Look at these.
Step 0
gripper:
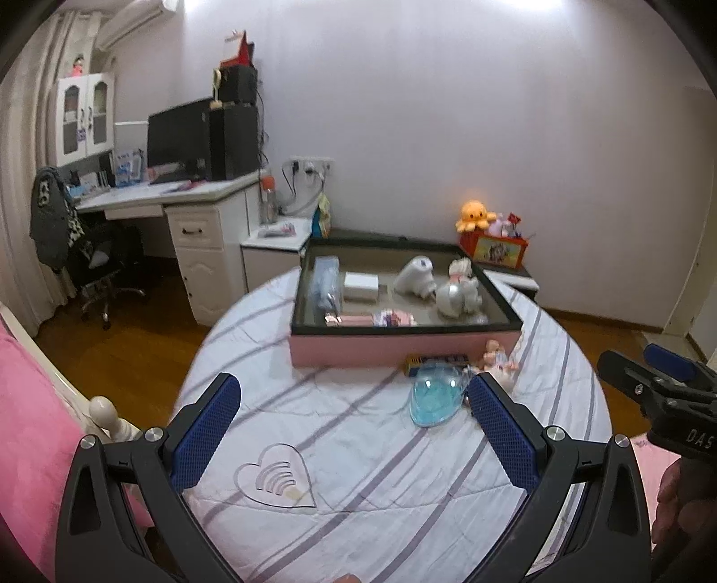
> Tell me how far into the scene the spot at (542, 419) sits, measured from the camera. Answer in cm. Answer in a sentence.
From the viewpoint of this photo, the spot at (542, 419) is 23 cm away.
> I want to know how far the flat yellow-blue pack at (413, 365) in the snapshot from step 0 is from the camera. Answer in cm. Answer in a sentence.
The z-distance from the camera to the flat yellow-blue pack at (413, 365) in the snapshot from step 0 is 29 cm.
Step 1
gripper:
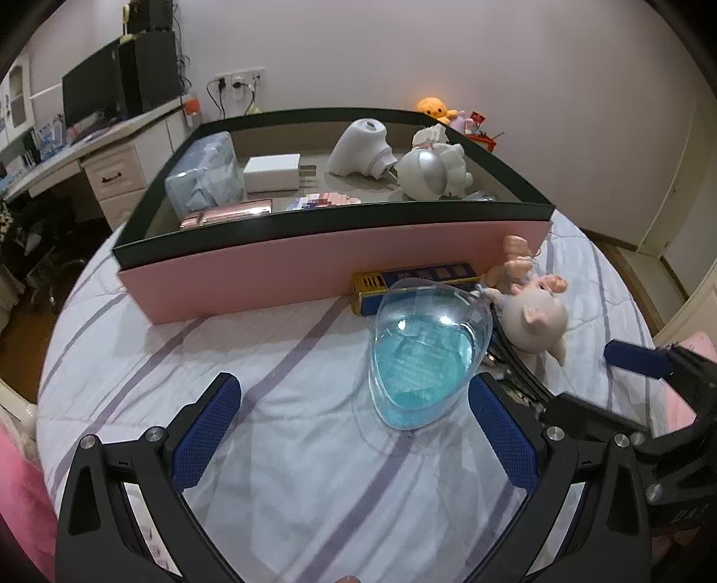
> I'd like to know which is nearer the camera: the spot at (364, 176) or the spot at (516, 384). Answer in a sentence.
Of the spot at (364, 176) and the spot at (516, 384), nearest the camera position is the spot at (516, 384).
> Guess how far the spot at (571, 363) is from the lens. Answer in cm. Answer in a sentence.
Judging by eye, the spot at (571, 363) is 13 cm from the camera.
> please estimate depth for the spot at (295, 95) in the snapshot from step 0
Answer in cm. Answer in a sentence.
The z-distance from the camera to the spot at (295, 95) in the snapshot from step 0 is 114 cm.
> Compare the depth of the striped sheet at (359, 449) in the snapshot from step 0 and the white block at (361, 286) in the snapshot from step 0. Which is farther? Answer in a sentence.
Of the striped sheet at (359, 449) in the snapshot from step 0 and the white block at (361, 286) in the snapshot from step 0, the more remote from the camera is the white block.
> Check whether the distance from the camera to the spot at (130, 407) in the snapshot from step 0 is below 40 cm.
No
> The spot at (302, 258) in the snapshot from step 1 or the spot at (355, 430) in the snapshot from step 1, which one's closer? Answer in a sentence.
Between the spot at (355, 430) in the snapshot from step 1 and the spot at (302, 258) in the snapshot from step 1, the lens is nearest to the spot at (355, 430) in the snapshot from step 1.
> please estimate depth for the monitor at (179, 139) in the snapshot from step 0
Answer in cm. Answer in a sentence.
Relative to the camera, the monitor at (179, 139) in the snapshot from step 0 sits at a depth of 116 cm.
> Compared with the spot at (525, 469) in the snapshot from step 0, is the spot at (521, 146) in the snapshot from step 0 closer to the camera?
No
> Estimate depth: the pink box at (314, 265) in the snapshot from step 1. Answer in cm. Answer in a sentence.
The depth of the pink box at (314, 265) in the snapshot from step 1 is 14 cm.
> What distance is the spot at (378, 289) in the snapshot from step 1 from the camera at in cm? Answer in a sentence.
Relative to the camera, the spot at (378, 289) in the snapshot from step 1 sits at a depth of 15 cm.
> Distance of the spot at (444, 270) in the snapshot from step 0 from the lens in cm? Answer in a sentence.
The spot at (444, 270) in the snapshot from step 0 lies at roughly 50 cm from the camera.
